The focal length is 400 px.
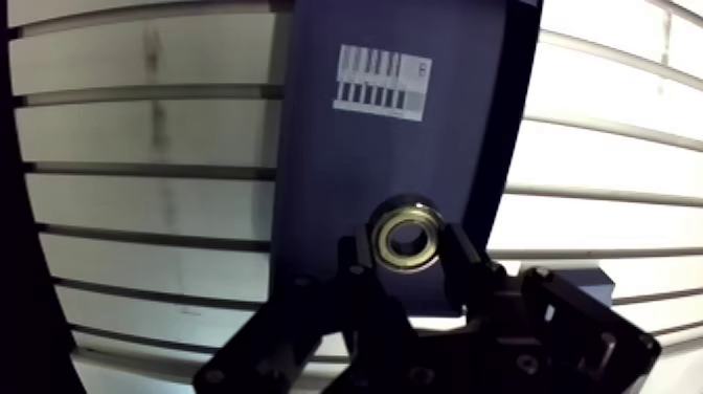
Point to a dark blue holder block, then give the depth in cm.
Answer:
(398, 136), 22.4 cm

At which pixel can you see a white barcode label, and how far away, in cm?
[382, 82], 21.2 cm

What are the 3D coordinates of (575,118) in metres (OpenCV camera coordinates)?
(0.160, -0.055, 0.230)

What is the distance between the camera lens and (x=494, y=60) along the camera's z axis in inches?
8.11

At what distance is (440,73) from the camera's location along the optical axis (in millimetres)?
210

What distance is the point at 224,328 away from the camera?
286 millimetres

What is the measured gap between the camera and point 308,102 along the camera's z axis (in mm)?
216

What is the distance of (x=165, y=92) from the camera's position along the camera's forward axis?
22.2 cm

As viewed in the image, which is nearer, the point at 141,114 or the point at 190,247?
the point at 141,114

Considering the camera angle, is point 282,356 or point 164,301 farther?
point 164,301

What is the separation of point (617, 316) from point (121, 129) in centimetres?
27.0

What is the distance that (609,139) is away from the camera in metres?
0.230

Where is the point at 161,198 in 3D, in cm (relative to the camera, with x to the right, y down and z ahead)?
(-11.4, -0.2, 24.5)

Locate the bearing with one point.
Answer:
[406, 240]

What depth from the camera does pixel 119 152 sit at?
0.758 feet

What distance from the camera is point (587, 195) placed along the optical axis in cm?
25.1

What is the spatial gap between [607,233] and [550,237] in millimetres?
56

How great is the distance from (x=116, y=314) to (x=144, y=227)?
0.309 feet

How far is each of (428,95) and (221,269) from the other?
0.574ft

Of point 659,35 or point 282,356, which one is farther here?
point 659,35
